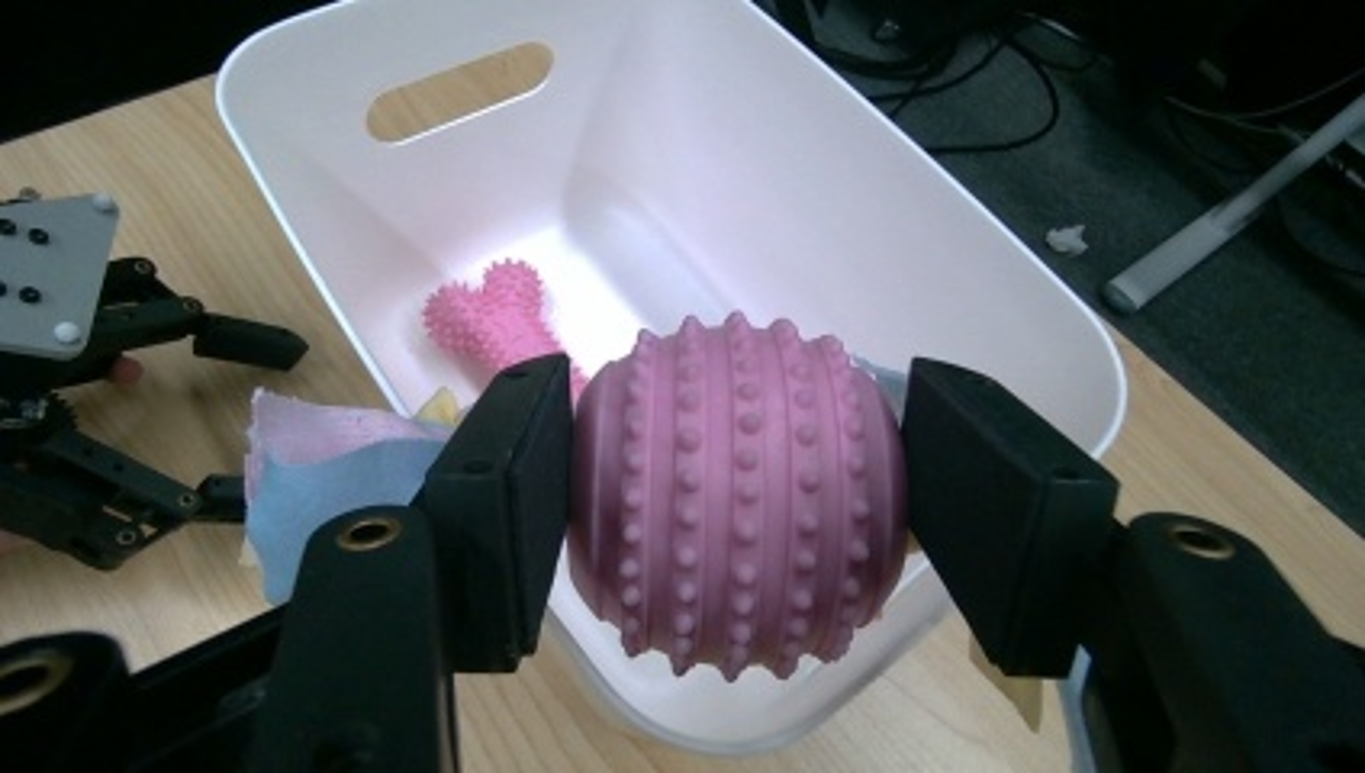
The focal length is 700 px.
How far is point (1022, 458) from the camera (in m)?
0.07
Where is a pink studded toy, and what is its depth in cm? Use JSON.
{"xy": [490, 317], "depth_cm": 31.3}
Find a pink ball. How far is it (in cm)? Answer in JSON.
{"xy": [738, 491], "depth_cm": 8.9}
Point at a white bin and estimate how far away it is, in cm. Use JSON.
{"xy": [996, 275], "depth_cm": 23.0}
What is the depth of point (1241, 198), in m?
1.36
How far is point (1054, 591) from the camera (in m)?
0.07
